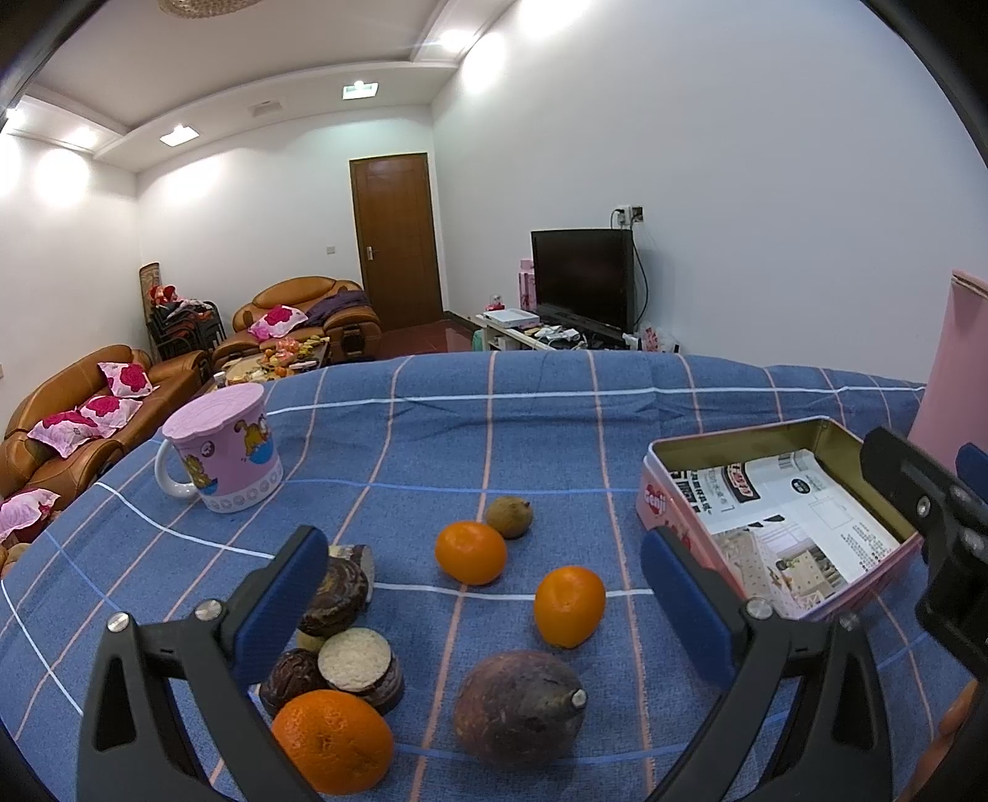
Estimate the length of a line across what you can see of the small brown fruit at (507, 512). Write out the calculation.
Physical size ≈ 2.7 cm
Endpoints: (494, 501), (527, 529)
Size in the image = √((527 − 494)² + (529 − 501)²) = 43 px
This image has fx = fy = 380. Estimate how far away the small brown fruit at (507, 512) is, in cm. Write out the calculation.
Depth = focal length × physical size ÷ size in the image = 380 × 2.7 ÷ 43 = 23.9 cm
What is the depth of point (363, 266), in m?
3.786
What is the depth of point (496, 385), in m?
0.324
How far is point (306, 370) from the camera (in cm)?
170.7
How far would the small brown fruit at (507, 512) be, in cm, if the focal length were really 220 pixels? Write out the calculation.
Depth = focal length × physical size ÷ size in the image = 220 × 2.7 ÷ 43 = 13.8 cm
